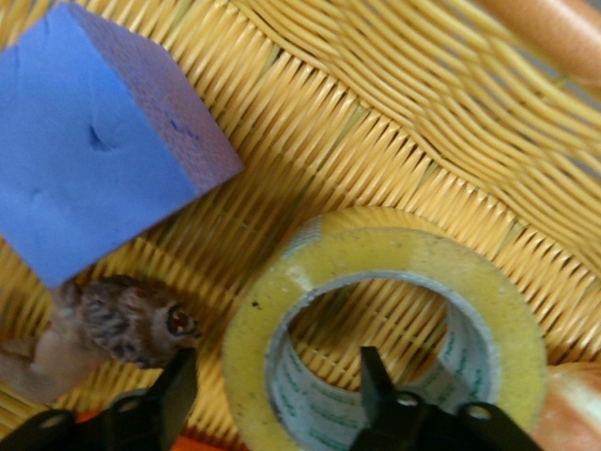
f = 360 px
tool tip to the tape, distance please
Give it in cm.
8.7
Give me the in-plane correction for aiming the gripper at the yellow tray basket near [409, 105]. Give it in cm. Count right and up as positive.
(5.0, 10.7)
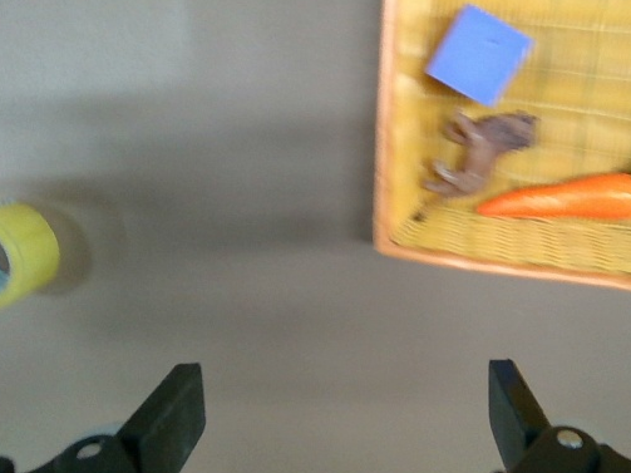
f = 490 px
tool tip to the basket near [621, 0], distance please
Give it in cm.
40.1
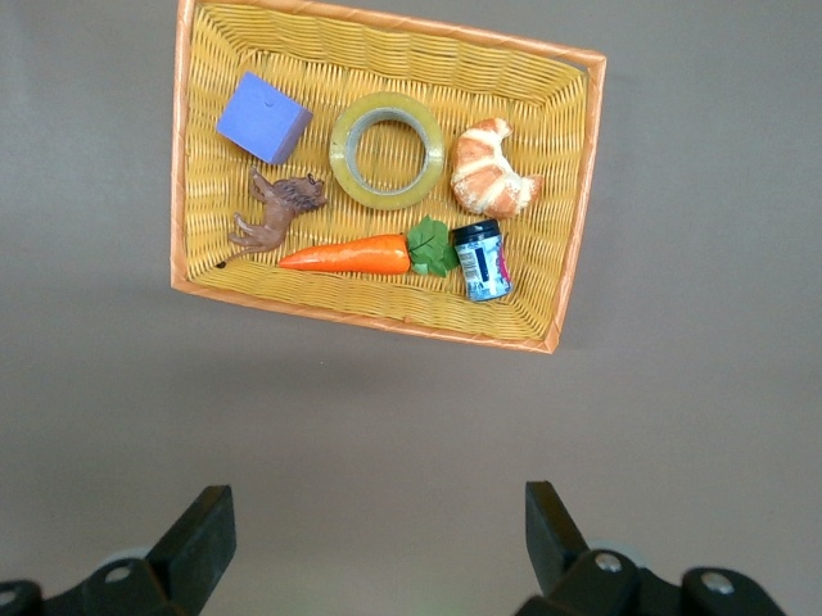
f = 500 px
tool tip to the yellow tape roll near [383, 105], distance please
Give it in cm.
39.7
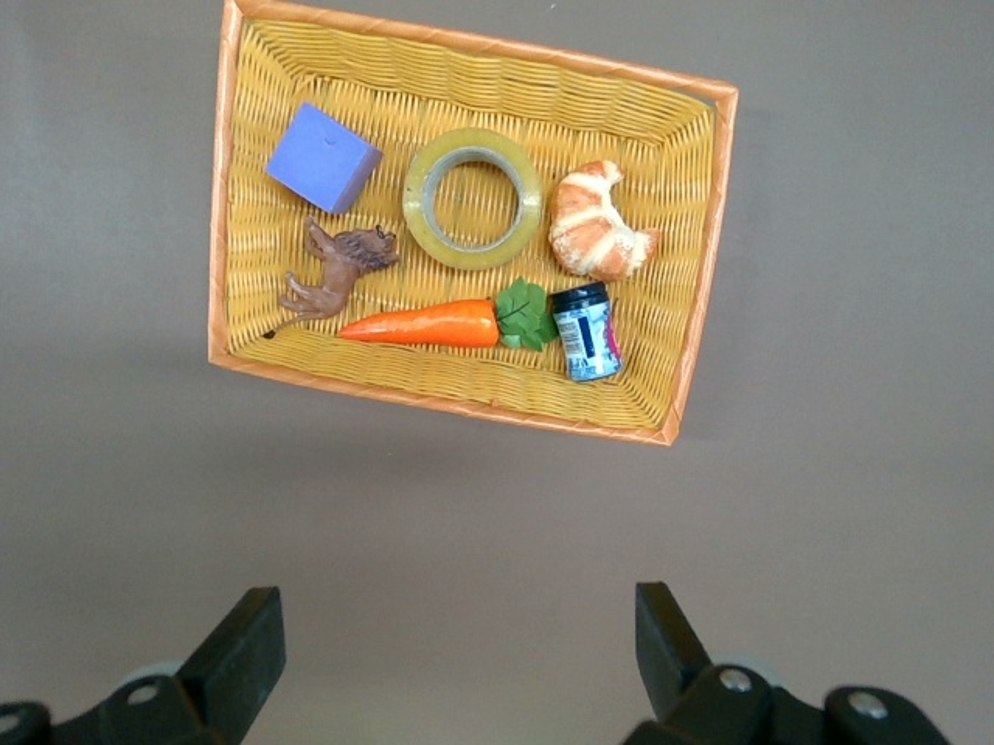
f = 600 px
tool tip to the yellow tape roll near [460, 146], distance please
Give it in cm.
38.8
